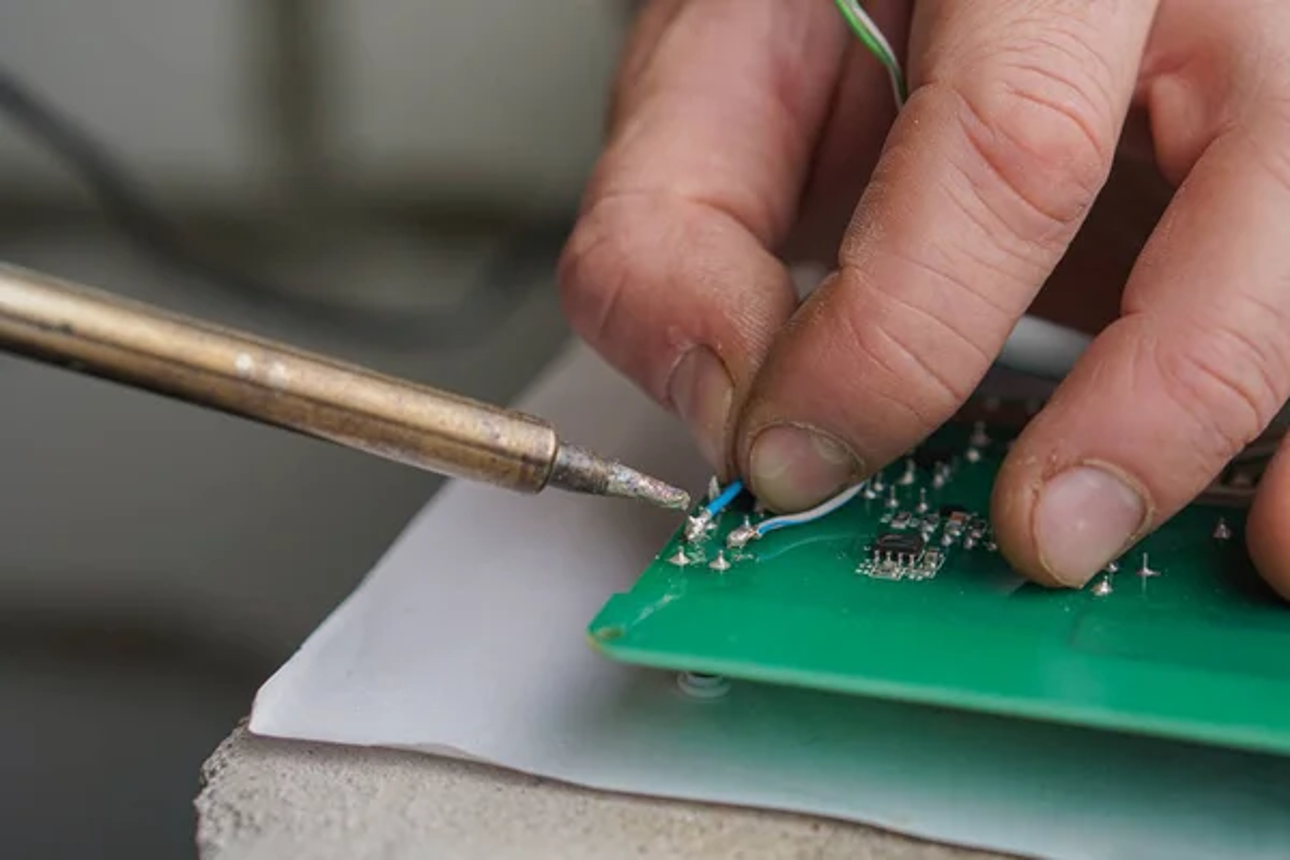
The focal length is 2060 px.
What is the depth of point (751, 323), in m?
0.21
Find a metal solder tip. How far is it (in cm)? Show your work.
Location: (611, 480)
Opposite edges: (555, 463), (689, 502)
Apparent size = √((689 − 555)² + (502 − 463)²) = 140 px
Actual size ≈ 1.2 cm
Depth = focal length × actual size ÷ apparent size = 2060 × 1.2 ÷ 140 = 17.7 cm
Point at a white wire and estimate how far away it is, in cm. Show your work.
Location: (811, 512)
Opposite edges: (757, 532), (863, 486)
Apparent size = √((863 − 757)² + (532 − 486)²) = 116 px
Actual size ≈ 1.1 cm
Depth = focal length × actual size ÷ apparent size = 2060 × 1.1 ÷ 116 = 19.5 cm
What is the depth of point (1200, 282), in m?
0.19
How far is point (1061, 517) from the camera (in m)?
0.18
